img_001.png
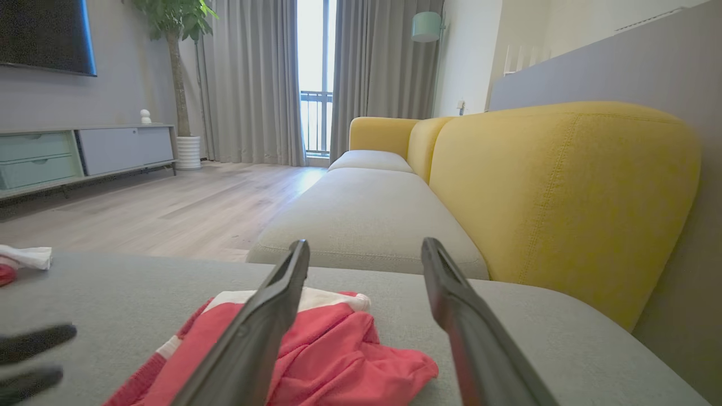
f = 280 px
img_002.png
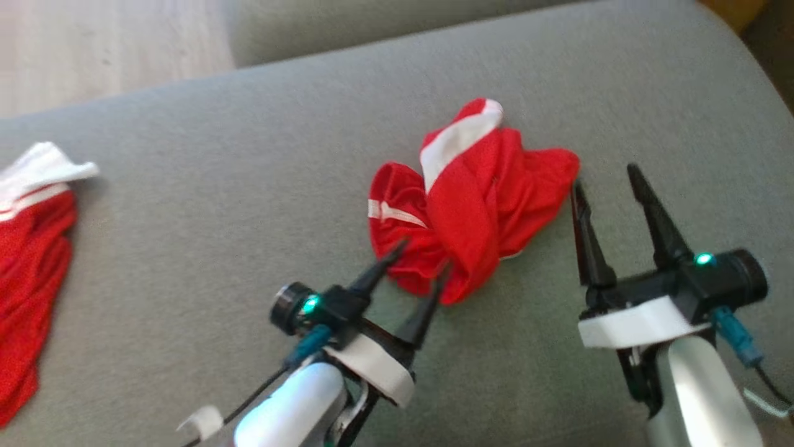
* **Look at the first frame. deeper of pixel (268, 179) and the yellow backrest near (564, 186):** pixel (268, 179)
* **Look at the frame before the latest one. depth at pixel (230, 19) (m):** 3.3
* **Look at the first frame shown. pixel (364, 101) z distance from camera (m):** 3.5
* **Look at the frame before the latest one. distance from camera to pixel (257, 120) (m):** 3.6
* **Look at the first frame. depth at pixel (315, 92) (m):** 3.6
